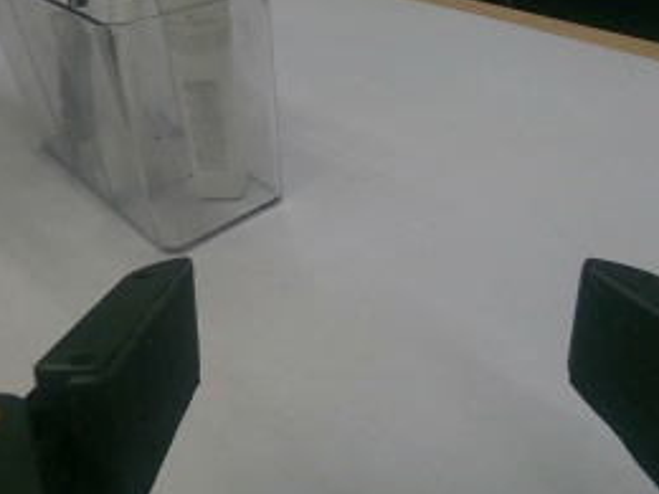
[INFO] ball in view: False.
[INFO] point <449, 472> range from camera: 14 cm.
